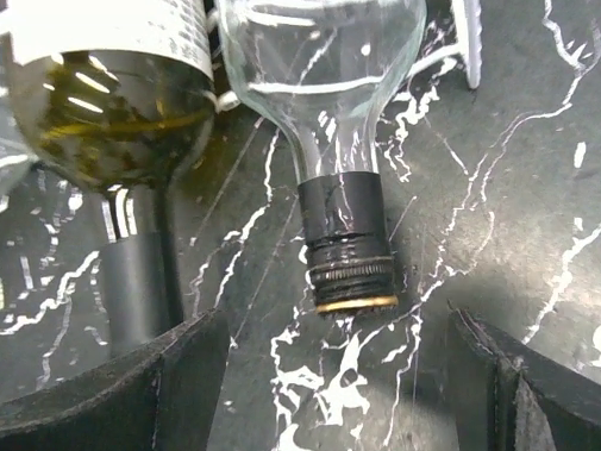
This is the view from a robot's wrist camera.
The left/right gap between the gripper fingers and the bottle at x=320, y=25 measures 0.6 cm to the left.
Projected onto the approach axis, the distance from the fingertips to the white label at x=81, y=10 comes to 9.0 cm.
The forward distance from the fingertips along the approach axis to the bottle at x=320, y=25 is 9.1 cm.
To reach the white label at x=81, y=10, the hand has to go left.
